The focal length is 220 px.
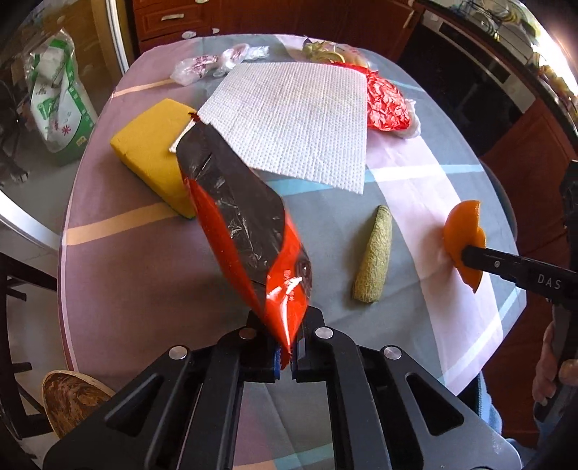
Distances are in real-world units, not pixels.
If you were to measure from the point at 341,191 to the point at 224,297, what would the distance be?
12.5 cm

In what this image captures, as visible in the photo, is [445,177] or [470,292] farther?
[445,177]

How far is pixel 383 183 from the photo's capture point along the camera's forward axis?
0.195 m

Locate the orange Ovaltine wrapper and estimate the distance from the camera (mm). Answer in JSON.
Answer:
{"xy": [242, 224], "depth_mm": 70}

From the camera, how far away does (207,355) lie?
7.2cm

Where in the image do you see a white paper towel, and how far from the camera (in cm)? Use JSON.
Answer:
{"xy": [292, 119], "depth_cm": 15.1}

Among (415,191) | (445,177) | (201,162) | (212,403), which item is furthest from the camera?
(445,177)

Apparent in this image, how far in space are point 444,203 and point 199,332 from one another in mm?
269

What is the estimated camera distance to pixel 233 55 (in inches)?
8.34

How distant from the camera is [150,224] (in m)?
0.145

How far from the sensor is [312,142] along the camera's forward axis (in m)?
0.148

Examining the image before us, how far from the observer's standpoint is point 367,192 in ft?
0.611

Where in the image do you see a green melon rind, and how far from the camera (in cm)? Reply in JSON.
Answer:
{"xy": [374, 265], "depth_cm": 14.6}

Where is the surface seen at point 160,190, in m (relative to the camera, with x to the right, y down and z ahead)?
(-0.082, -0.030, 0.131)

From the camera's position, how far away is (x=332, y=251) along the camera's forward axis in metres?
0.159

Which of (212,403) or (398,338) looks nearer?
(212,403)

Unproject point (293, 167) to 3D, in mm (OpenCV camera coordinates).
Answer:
(7, -45, 142)

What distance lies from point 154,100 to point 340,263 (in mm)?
267

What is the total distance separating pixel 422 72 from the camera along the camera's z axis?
60.6 centimetres

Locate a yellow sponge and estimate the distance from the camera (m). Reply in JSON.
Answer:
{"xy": [155, 152], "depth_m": 0.134}

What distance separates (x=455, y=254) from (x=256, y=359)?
192mm

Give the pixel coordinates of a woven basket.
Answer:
(70, 400)
